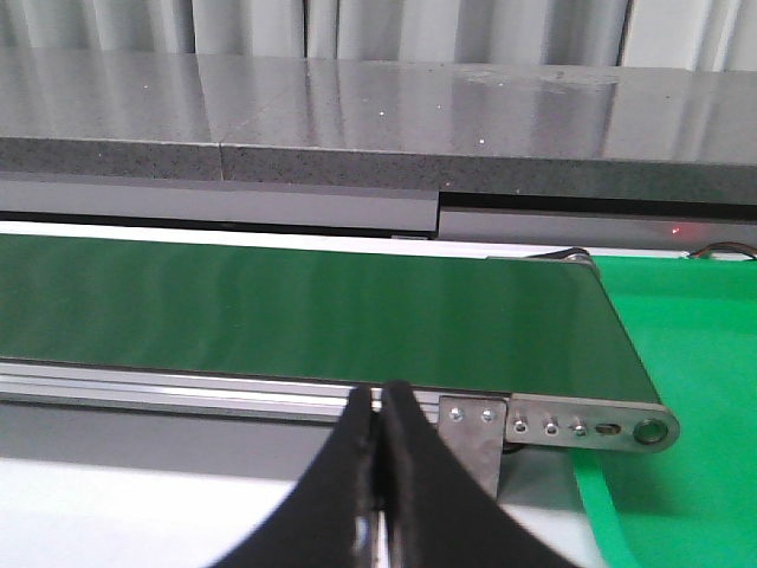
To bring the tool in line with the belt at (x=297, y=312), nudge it left.
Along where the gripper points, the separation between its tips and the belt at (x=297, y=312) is 22.3 cm.
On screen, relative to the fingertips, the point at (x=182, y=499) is lower.
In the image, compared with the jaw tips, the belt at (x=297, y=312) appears higher.
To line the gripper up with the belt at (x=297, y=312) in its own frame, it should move 5.2 cm to the left and 7.7 cm down.
